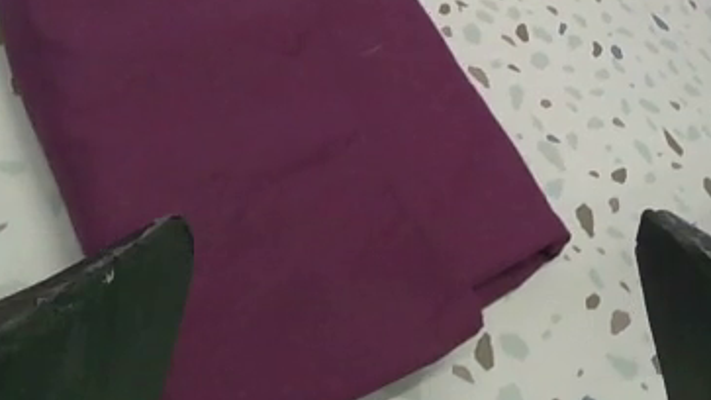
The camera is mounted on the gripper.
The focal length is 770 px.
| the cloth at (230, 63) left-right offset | left by 10.9 cm |
